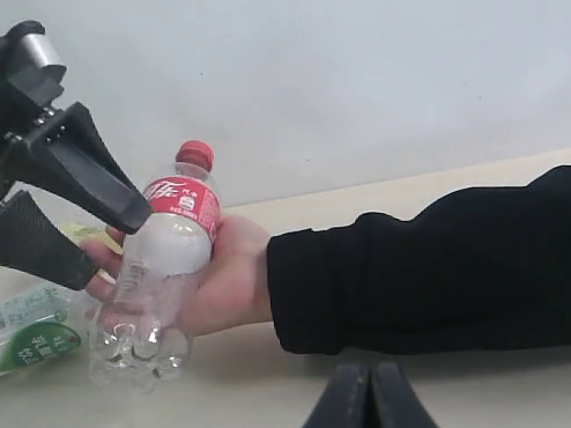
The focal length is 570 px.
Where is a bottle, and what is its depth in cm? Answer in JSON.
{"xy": [39, 325], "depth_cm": 44.1}
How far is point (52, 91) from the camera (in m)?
0.33
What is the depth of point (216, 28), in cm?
60.0
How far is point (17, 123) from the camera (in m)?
0.33
